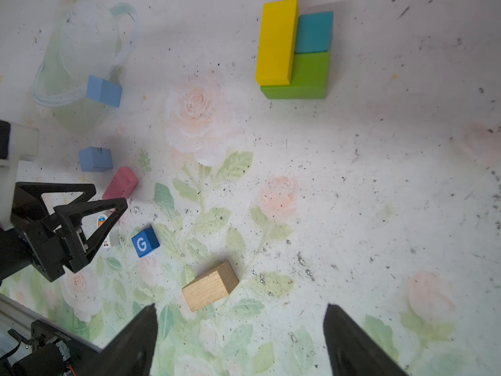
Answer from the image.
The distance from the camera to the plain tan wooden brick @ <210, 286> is 0.249 meters.
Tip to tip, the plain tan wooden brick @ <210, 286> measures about 0.066 meters.
